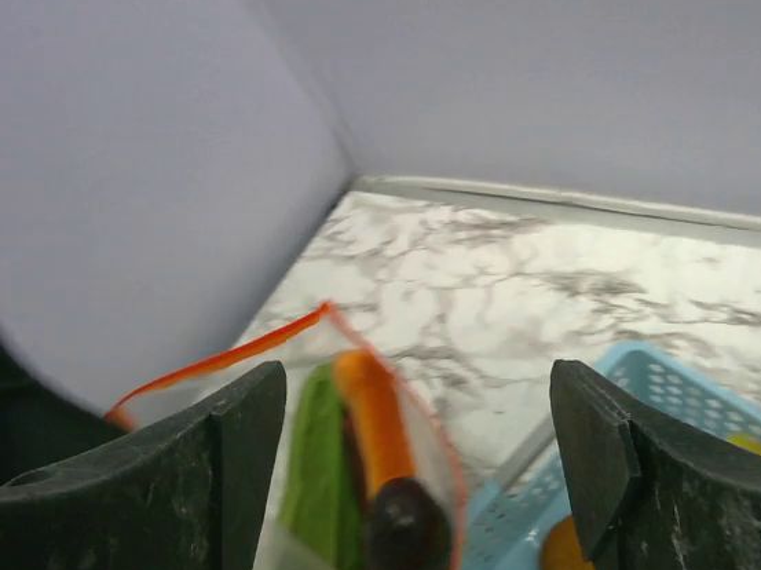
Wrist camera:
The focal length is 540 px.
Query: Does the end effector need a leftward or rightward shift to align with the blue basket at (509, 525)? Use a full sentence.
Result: Compared with the jaws, the blue basket at (509, 525) is off to the right.
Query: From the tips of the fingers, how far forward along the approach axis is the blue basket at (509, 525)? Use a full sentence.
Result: Along where the gripper points, the separation between its tips and the blue basket at (509, 525) is 44 millimetres.
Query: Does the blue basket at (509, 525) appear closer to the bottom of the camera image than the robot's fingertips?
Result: Yes.
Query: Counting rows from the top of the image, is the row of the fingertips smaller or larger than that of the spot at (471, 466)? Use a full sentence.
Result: The row number is smaller for the fingertips.
